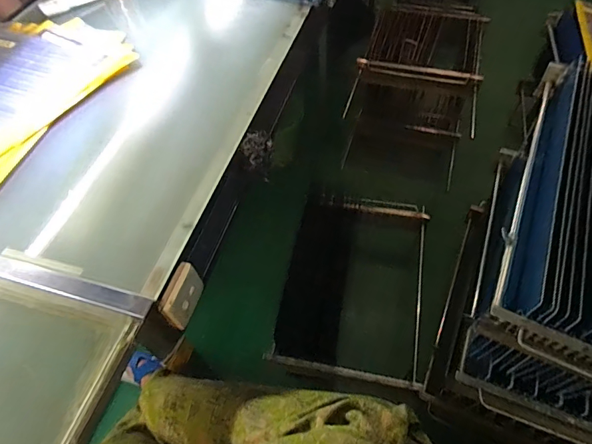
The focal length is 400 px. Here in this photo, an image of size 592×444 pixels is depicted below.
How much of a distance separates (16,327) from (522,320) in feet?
2.30

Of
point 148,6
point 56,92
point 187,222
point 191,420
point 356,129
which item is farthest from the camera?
point 356,129

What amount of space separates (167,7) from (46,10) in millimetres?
308

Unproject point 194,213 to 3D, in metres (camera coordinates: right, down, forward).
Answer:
(-0.168, -0.014, 0.667)

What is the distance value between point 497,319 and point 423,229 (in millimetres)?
702

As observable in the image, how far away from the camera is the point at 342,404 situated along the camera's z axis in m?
0.53

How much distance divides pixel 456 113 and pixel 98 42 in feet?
3.77

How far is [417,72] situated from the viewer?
1.35 meters

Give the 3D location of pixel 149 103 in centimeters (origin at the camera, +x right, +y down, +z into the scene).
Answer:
(-43.8, -35.5, 119.9)

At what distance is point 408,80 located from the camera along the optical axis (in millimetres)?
1466

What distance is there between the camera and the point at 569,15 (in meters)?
1.40

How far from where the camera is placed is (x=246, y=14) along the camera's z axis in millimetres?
1045

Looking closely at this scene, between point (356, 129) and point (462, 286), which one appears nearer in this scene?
point (462, 286)

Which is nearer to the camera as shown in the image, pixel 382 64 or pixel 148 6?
pixel 148 6

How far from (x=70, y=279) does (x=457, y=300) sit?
0.98 metres

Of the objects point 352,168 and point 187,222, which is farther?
point 352,168

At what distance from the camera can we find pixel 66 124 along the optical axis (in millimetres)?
791

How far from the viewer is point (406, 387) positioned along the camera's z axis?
986 millimetres

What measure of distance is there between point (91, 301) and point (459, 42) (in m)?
1.46

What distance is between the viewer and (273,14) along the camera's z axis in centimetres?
101.9

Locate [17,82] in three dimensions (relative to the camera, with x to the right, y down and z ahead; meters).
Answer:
(-0.557, -0.279, 0.803)

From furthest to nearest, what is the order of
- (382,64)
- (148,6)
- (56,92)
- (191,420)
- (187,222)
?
1. (382,64)
2. (148,6)
3. (56,92)
4. (187,222)
5. (191,420)

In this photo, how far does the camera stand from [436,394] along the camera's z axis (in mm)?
975
